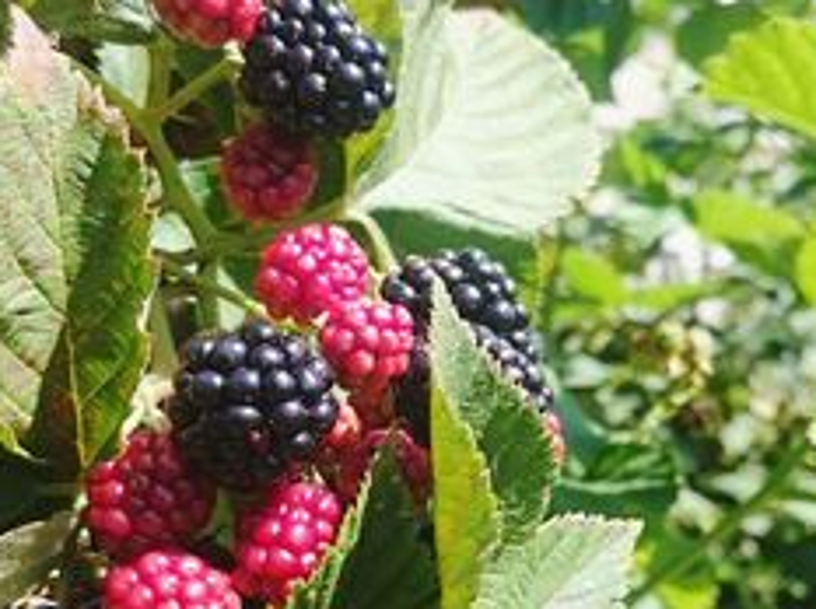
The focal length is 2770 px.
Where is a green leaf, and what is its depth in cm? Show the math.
Location: (54, 257)
Endpoints: (26, 19), (68, 470)
Size in the image = sqrt((68 - 26)**2 + (470 - 19)**2) = 453 px
True size ~ 4.9 cm
Distance from the camera = focal length * true size / size in the image = 2770 * 4.9 / 453 = 30.0 cm
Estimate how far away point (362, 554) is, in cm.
28.4
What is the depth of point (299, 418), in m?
0.300
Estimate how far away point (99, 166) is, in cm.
30.0
